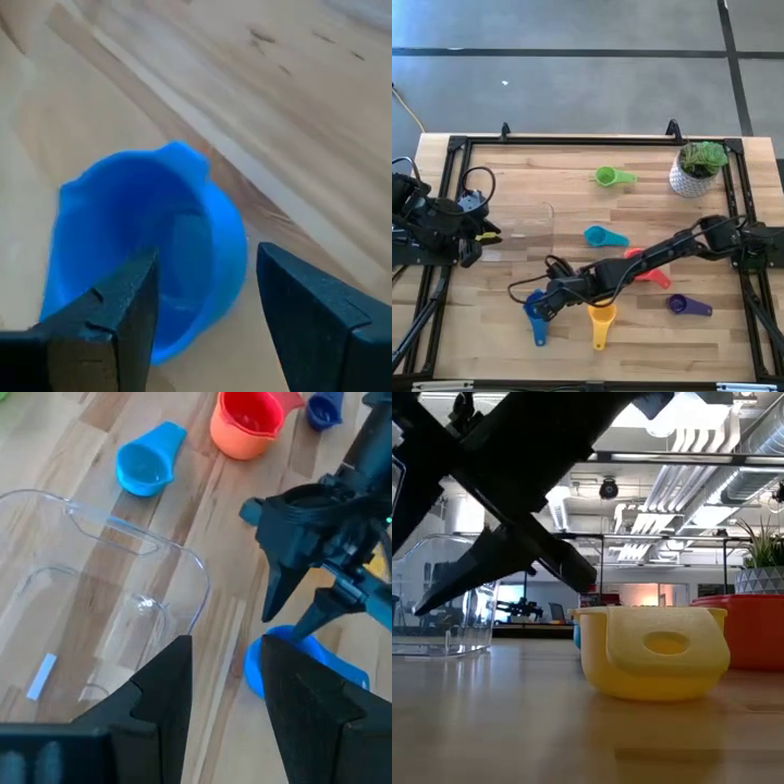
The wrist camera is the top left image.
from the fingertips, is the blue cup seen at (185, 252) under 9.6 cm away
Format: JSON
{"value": true}
